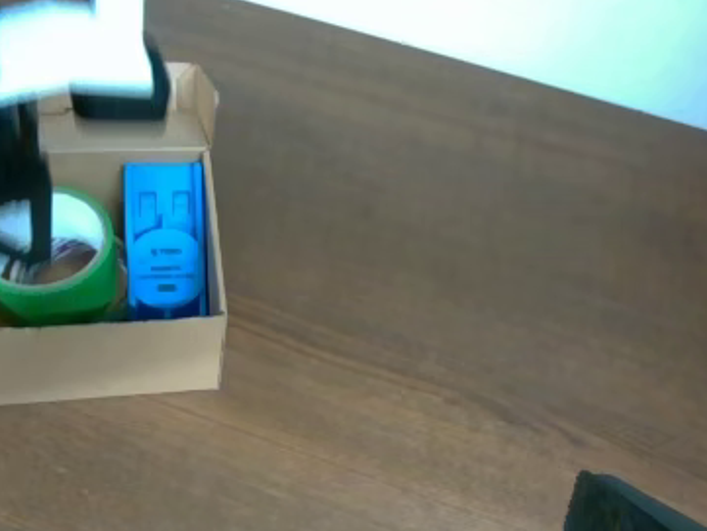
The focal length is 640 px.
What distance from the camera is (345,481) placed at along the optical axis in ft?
1.375

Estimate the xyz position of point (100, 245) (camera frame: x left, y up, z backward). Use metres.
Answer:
(0.169, 0.013, -0.407)

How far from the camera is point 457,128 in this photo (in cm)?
66.0

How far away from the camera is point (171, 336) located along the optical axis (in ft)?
1.167

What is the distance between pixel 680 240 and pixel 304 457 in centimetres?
42.0

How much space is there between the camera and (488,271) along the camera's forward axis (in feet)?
1.820

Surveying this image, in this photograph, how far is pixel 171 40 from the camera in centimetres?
65.2

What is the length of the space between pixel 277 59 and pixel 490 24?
0.230m

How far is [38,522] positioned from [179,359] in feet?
0.420

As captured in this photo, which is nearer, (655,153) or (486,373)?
(486,373)

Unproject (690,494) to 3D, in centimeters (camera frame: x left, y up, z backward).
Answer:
(-23.2, -16.0, -47.2)

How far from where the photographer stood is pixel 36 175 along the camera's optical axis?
0.272 m

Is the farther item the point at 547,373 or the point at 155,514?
the point at 547,373

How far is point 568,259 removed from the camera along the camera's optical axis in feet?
1.913

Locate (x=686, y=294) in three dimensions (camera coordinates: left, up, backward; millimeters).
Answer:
(-284, -26, -587)

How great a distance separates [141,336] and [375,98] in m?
0.401

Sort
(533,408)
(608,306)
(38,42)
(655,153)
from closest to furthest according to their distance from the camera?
(38,42) < (533,408) < (608,306) < (655,153)

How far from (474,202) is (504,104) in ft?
0.515

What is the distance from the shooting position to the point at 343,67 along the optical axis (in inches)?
26.90

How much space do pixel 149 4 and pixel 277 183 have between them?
0.291m

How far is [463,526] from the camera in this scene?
0.420 m

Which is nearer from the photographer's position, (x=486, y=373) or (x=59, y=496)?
(x=59, y=496)

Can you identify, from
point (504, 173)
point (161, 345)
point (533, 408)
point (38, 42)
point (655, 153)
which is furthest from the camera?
point (655, 153)
